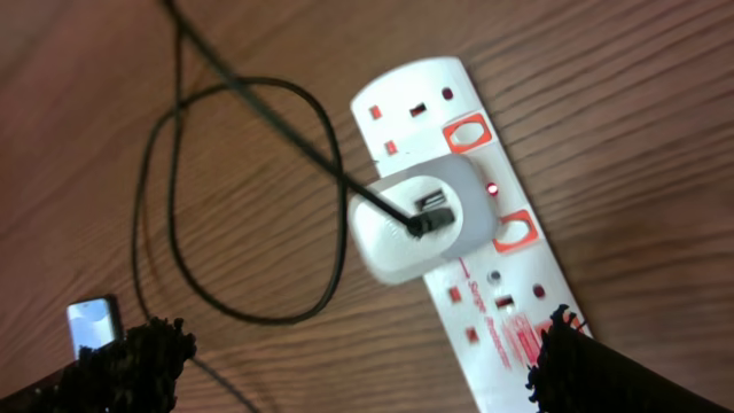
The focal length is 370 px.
Operator: What's the camera depth reading for the point at (404, 34)?
Robot: about 22.7 cm
Operator: From the point at (384, 21), how far is the point at (40, 100)?
Robot: about 40.5 cm
Operator: Q: distance between the point at (709, 288) and the point at (418, 329)?
Robot: about 14.7 cm
